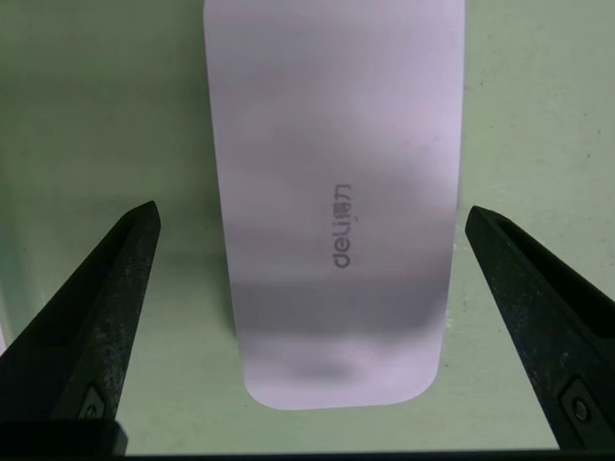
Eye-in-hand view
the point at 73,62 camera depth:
11.7 centimeters
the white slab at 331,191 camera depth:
10.3 centimeters
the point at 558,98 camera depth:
13.2 centimeters
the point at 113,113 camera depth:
12.3 centimeters
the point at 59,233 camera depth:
13.3 centimeters
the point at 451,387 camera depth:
16.3 centimeters
